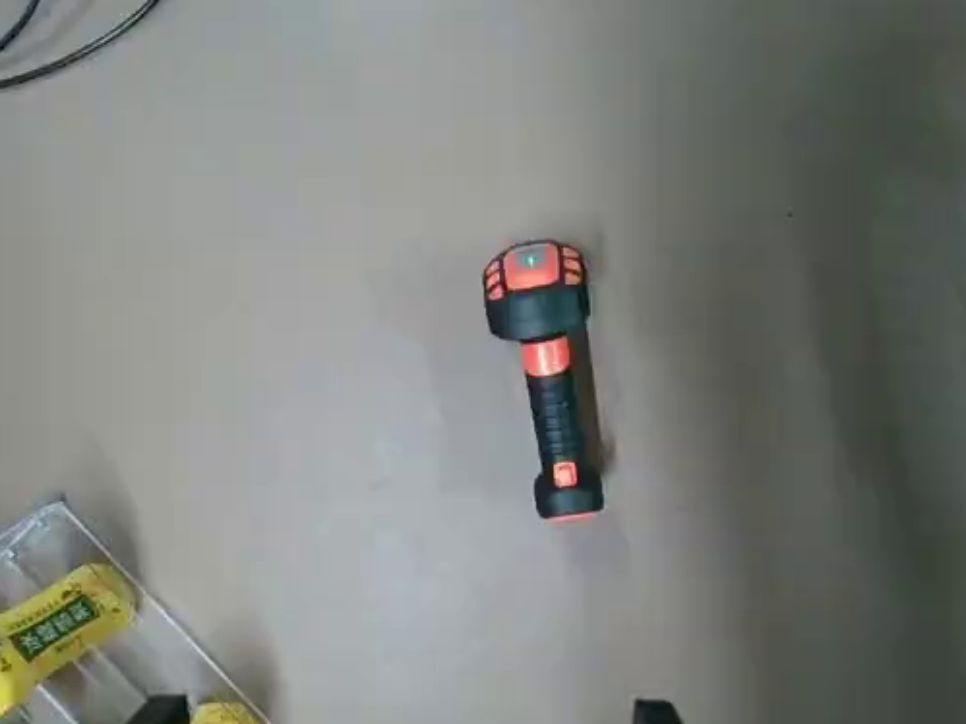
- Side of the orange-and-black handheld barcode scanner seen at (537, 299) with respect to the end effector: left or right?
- right
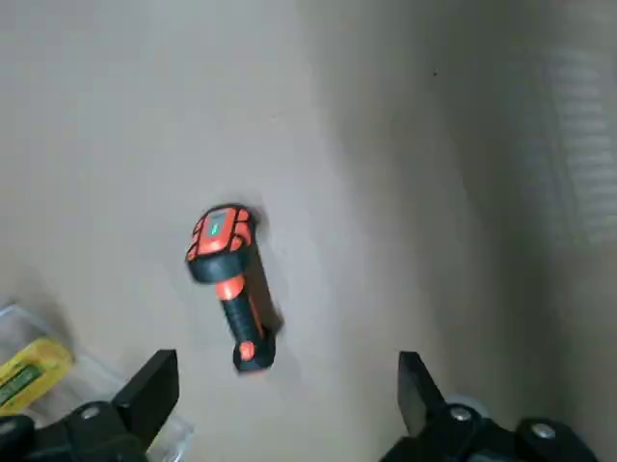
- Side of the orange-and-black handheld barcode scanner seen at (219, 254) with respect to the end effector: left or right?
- left
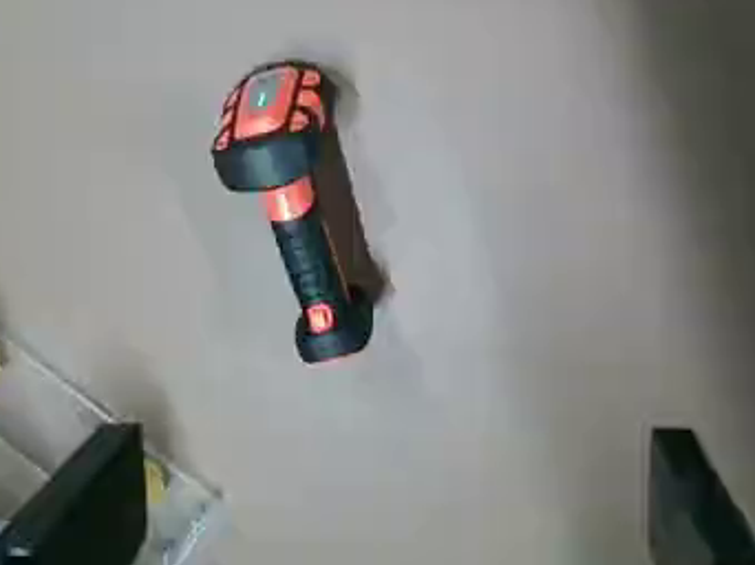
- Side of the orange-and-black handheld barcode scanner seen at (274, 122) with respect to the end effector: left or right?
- left
